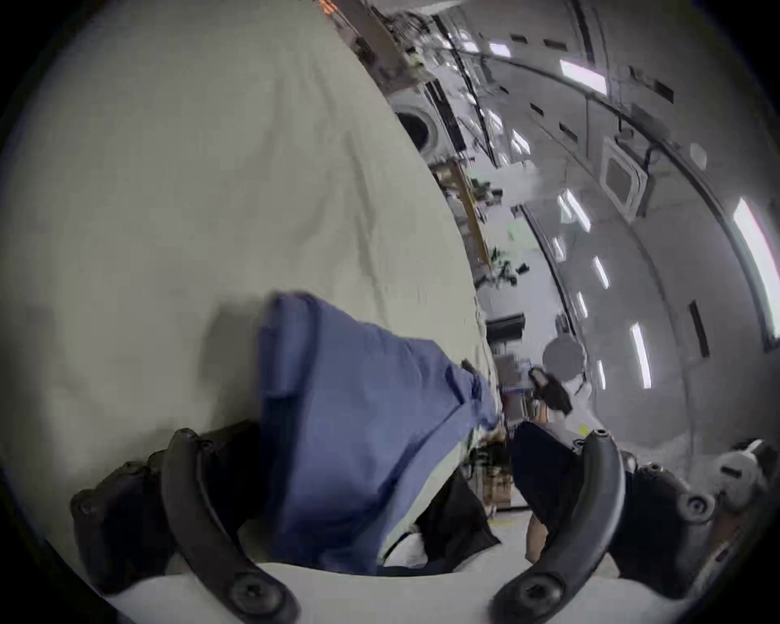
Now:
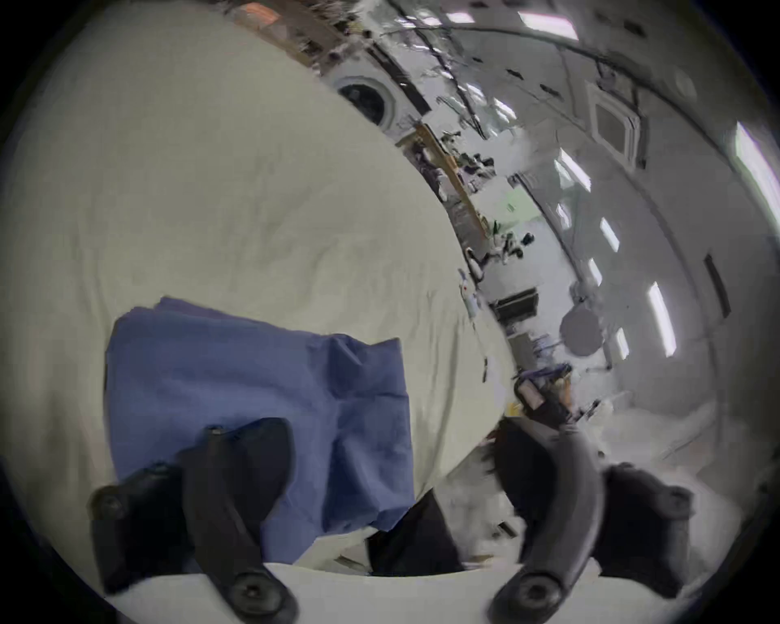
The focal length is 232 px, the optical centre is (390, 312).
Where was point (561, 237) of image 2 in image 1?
[554, 270]
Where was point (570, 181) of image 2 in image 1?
[571, 218]
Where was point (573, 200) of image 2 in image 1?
[570, 237]
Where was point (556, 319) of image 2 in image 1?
[540, 345]
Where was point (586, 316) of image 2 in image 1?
[570, 345]
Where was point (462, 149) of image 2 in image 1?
[473, 174]
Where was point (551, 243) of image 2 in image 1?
[544, 274]
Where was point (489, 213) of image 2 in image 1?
[491, 239]
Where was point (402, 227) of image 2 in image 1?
[450, 265]
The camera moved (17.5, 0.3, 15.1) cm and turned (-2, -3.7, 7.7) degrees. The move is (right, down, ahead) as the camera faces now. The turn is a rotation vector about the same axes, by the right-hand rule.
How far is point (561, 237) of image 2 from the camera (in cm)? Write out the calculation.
Same point in image 1: (554, 270)
Lens distortion: too large to triangulate
Depth ~ 741.1 cm
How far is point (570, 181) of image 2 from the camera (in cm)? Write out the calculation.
Same point in image 1: (571, 218)
Lens distortion: too large to triangulate
Depth ~ 581.9 cm
